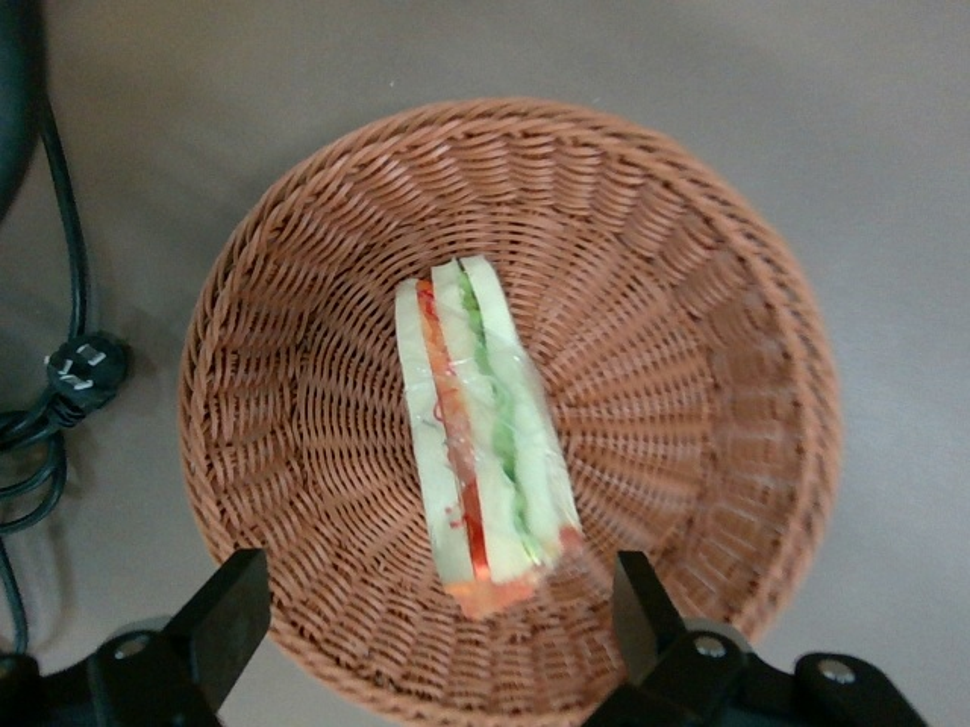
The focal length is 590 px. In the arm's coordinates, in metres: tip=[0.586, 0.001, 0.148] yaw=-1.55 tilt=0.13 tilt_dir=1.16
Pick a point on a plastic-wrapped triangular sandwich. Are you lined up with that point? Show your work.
Plastic-wrapped triangular sandwich: pixel (482, 439)
Going straight down, the gripper lands at: (474, 494)
Offset right in the image: about 0.002 m
Offset up in the image: about 0.020 m
Image right, in the arm's axes = (cos(yaw), sin(yaw)) = (cos(-1.55), sin(-1.55)) = (0.021, -1.000)
Image up, in the arm's axes = (-sin(yaw), cos(yaw)) = (1.000, 0.021)
Move = offset right * image right + offset up * image up = 0.002 * (0.021, -1.000) + 0.020 * (1.000, 0.021) = (0.020, -0.002) m
Target = tip + move = (0.586, 0.001) + (0.020, -0.002) = (0.606, -0.001) m
Distance to move = sqrt(0.020^2 + (-0.002)^2) = 0.02010 m
Lined up (within 0.02 m)? 0.02010 >= 0.02, so no
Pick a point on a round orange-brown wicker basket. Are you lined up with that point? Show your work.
Round orange-brown wicker basket: pixel (303, 290)
Going straight down, the gripper lands at: (474, 494)
Offset right in the image: about -0.095 m
Offset up in the image: about 0.079 m
Image right, in the arm's axes = (cos(yaw), sin(yaw)) = (cos(-1.55), sin(-1.55)) = (0.021, -1.000)
Image up, in the arm's axes = (-sin(yaw), cos(yaw)) = (1.000, 0.021)
Move = offset right * image right + offset up * image up = -0.095 * (0.021, -1.000) + 0.079 * (1.000, 0.021) = (0.077, 0.097) m
Target = tip + move = (0.586, 0.001) + (0.077, 0.097) = (0.663, 0.098) m
Distance to move = sqrt(0.077^2 + 0.097^2) = 0.124 m
Lined up (within 0.02 m)? 0.124 >= 0.02, so no
